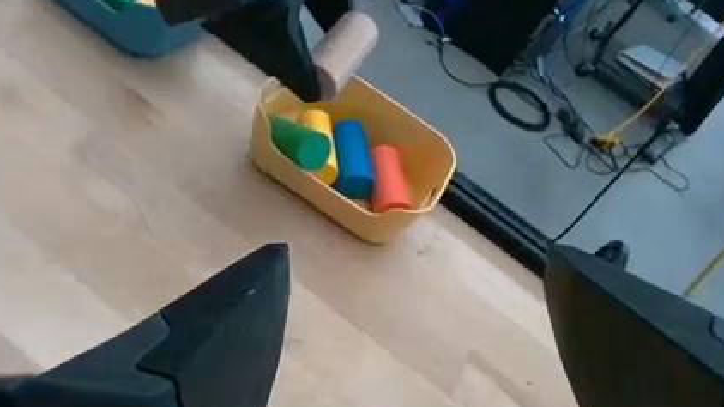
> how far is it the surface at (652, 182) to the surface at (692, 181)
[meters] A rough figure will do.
I get 0.33 meters.
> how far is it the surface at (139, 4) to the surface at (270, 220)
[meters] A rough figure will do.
I get 0.19 meters.
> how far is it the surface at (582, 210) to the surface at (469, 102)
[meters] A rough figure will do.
I get 0.58 meters.
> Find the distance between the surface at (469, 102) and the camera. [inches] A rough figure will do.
About 84 inches from the camera.
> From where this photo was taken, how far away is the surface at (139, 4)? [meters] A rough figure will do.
Looks like 0.41 meters.
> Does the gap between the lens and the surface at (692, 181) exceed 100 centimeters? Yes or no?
Yes.
